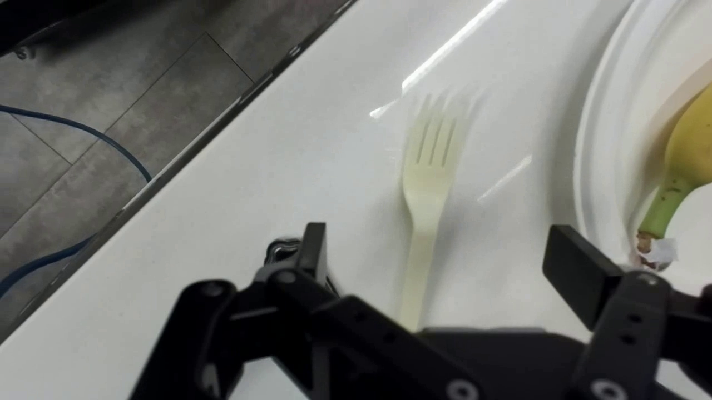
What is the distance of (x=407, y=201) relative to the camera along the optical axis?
0.655ft

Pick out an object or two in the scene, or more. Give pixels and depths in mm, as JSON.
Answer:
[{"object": "pale plastic fork", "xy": [425, 195], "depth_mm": 197}]

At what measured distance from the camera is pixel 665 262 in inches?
7.58

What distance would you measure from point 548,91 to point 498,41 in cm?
3.6

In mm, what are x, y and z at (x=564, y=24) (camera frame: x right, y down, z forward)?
(95, -83, 190)

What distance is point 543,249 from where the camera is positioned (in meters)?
0.221

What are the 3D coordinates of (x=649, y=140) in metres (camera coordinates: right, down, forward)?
(0.151, -0.032, 0.212)

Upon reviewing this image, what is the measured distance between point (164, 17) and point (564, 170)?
0.992 metres

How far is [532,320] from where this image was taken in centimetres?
23.1

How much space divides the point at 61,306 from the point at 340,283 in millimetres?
135

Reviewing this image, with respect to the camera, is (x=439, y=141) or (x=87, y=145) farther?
(x=87, y=145)

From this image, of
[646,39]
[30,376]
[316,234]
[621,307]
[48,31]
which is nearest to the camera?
[621,307]

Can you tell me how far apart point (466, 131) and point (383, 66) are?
0.051 m

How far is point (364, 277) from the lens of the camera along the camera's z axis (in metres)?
0.211

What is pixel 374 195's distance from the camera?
200 millimetres

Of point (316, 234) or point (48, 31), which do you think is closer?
point (316, 234)

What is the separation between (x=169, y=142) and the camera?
1005 millimetres

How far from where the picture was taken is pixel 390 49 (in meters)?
0.183
